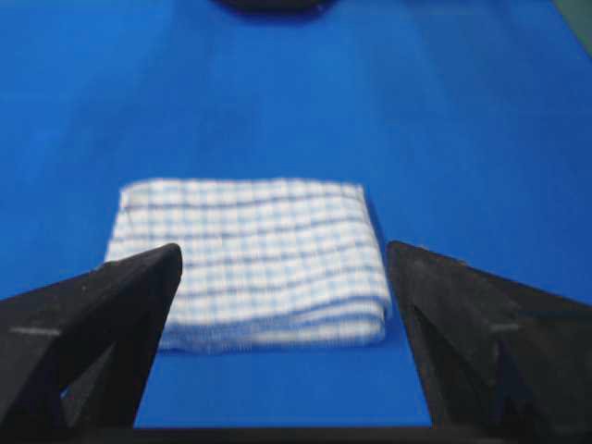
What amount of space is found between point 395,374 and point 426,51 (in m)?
0.43

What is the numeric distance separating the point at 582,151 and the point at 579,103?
0.09 m

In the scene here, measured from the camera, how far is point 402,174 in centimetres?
50.1

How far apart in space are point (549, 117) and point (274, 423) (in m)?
0.41

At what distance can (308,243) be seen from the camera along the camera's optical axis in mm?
422

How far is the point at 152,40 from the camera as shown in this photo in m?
0.65

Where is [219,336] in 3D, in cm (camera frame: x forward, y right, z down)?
(36.8, -4.4, 6.4)

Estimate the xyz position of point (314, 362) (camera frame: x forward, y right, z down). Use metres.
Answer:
(0.360, 0.014, 0.079)

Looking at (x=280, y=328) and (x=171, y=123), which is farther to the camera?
(x=171, y=123)

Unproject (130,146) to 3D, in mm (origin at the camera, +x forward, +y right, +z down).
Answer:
(511, -137, -72)

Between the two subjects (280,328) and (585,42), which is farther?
(585,42)

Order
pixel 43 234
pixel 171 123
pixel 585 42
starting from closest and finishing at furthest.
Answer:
1. pixel 43 234
2. pixel 171 123
3. pixel 585 42

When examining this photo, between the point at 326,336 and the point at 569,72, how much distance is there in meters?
0.46

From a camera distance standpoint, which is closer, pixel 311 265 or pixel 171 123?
pixel 311 265

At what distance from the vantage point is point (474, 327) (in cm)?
9.7

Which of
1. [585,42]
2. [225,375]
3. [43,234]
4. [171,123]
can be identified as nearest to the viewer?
[225,375]

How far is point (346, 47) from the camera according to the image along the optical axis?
0.66 meters

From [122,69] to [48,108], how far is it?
0.09 meters

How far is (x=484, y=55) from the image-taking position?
66.4cm

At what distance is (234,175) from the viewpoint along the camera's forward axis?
0.49m

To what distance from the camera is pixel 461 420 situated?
11.9 centimetres

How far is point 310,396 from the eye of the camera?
0.34 m

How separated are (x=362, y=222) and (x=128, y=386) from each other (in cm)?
31.9
